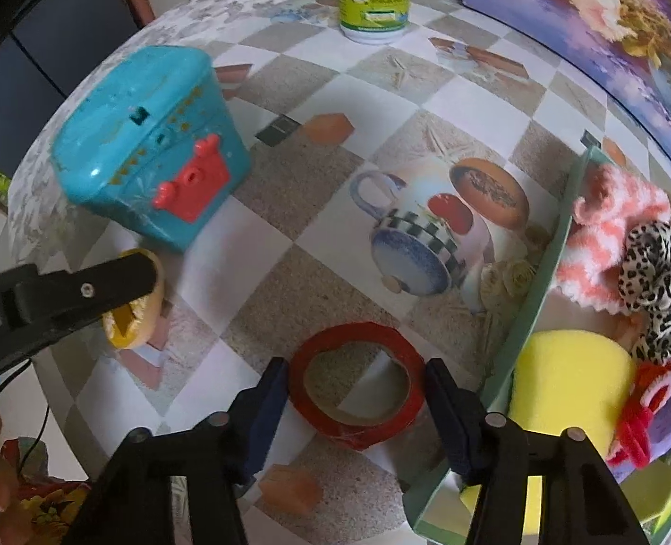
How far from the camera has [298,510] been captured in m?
0.108

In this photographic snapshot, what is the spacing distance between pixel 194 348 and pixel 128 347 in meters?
0.037

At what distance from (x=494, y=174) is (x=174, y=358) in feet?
0.684

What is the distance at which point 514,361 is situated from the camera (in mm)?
90

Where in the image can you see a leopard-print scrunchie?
[656,289]

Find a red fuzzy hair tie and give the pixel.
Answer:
[641, 417]

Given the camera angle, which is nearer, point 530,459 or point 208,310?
point 530,459

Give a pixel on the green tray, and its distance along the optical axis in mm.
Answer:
[533, 304], 105 mm

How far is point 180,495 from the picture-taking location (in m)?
0.112

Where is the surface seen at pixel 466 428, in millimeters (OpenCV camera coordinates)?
(38, 45, 69)

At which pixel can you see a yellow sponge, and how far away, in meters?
(571, 379), 0.083 meters

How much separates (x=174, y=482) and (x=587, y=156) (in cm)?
30.7

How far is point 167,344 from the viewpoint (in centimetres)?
13.6

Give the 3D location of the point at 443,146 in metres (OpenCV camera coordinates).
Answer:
(0.063, -0.077, 0.154)

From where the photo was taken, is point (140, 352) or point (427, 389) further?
point (140, 352)

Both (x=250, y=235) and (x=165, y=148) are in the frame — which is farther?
(x=250, y=235)

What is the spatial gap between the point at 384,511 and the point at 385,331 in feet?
0.306

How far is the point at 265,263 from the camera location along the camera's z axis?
5.66 inches

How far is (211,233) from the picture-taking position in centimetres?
15.1

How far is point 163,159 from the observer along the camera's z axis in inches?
3.72

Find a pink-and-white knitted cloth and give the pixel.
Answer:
[608, 238]

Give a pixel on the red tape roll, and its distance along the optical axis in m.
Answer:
(356,384), 0.124 m

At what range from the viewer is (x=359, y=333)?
4.57 inches
